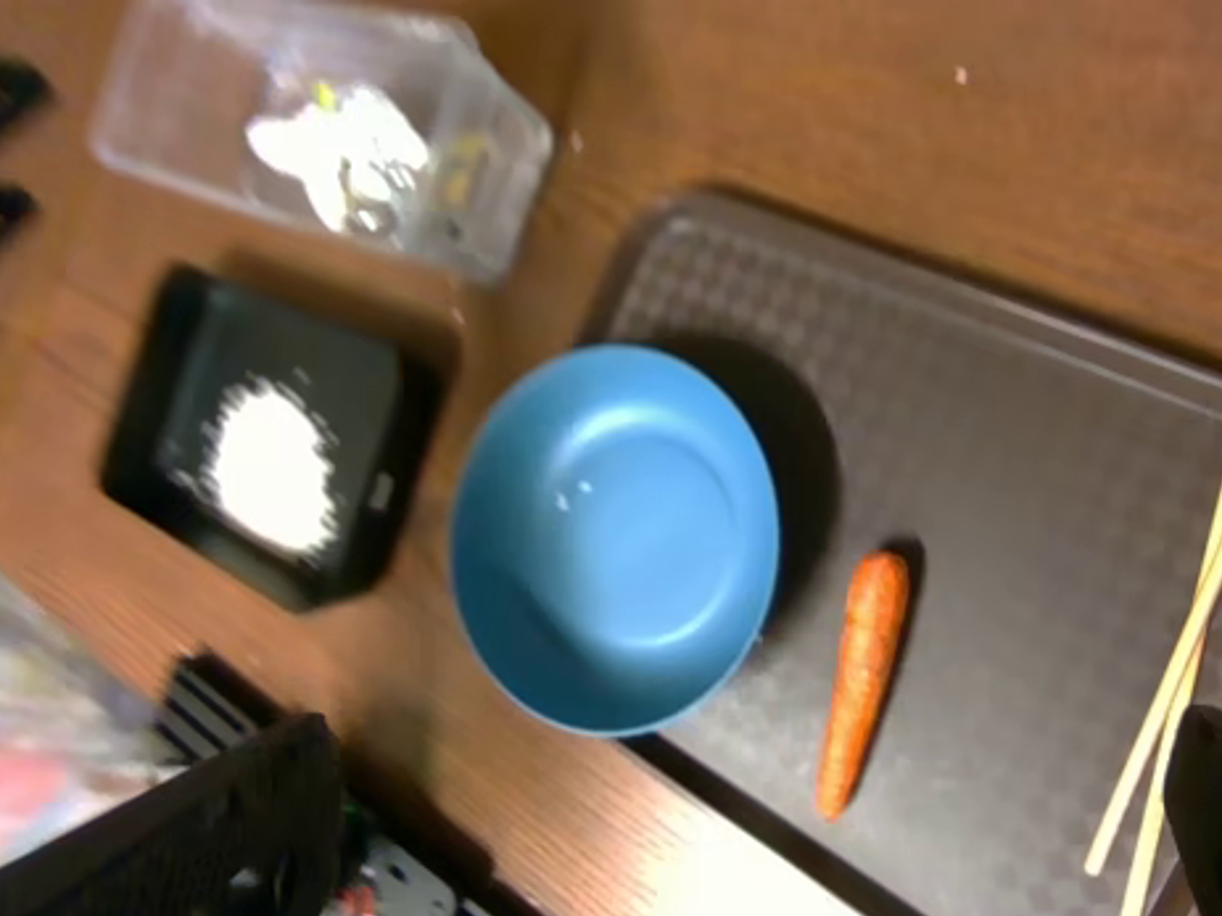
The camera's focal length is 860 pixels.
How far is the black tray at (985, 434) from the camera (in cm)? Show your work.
Physical size: about 30.5 cm
Edges: (784, 851), (958, 281)
Size in pixels = sqrt((958 - 784)^2 + (851 - 281)^2) = 596 px
Depth = focal length * physical size / size in pixels = 860 * 30.5 / 596 = 44.0 cm
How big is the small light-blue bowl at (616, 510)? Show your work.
Physical size: about 20.1 cm
Edges: (614, 347), (614, 735)
Size in pixels = 735 - 347 = 388 px
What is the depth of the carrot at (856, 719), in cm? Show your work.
Physical size: about 12.8 cm
Edges: (841, 811), (884, 553)
Size in pixels = sqrt((884 - 841)^2 + (811 - 553)^2) = 262 px
Depth = focal length * physical size / size in pixels = 860 * 12.8 / 262 = 42.0 cm
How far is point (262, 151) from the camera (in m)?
0.613
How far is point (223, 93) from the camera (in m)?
0.638
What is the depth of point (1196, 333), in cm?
39.0
